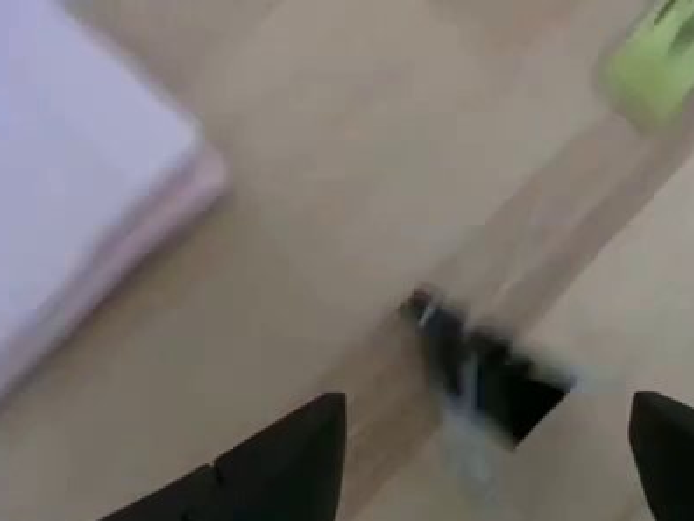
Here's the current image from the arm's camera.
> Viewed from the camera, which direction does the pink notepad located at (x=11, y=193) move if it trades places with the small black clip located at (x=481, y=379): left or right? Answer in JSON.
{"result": "right"}
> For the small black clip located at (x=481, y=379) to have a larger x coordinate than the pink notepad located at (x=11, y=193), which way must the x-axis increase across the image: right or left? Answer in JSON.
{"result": "right"}
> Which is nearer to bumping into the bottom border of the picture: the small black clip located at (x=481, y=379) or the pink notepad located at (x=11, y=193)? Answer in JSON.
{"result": "the small black clip"}
